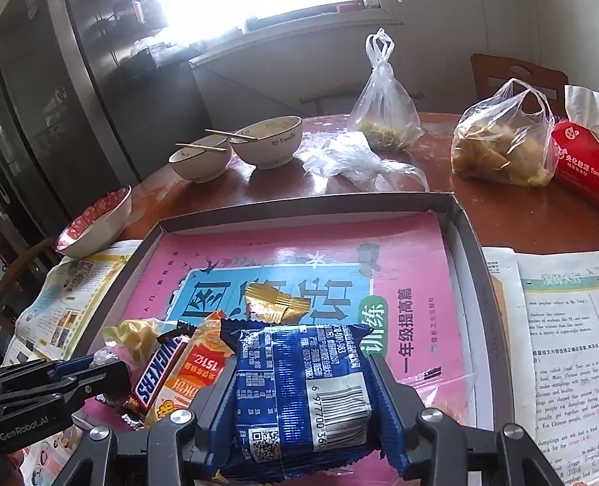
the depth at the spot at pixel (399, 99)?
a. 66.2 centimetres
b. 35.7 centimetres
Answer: b
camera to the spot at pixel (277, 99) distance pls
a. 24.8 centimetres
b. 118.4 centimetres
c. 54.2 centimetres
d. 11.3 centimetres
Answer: b
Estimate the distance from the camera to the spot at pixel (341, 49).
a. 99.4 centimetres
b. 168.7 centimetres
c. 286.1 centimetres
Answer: a
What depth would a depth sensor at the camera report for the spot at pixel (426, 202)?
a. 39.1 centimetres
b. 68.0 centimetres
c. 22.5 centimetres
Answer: c
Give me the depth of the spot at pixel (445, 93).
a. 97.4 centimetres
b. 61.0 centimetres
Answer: a
